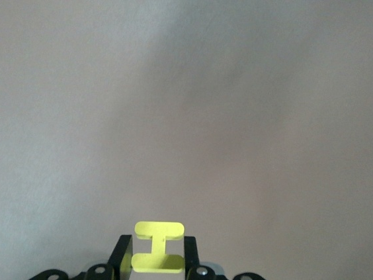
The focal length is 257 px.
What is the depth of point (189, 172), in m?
0.334
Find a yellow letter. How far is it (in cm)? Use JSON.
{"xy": [159, 229], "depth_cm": 15.8}
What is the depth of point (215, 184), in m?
0.347
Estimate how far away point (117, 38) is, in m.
0.277
